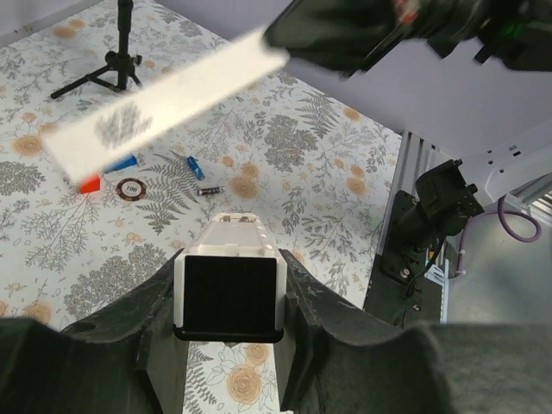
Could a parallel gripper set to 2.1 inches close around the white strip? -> yes
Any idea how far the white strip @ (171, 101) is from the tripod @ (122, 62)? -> 17.2 inches
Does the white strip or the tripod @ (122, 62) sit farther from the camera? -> the tripod
